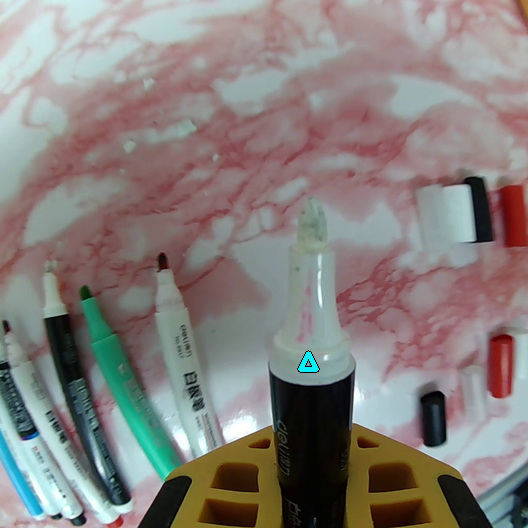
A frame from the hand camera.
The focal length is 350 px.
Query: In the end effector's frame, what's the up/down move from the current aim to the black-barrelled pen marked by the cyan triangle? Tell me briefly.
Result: Around 4.5 cm up, I think.
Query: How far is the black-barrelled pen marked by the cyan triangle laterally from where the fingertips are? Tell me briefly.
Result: About 0.4 cm right.
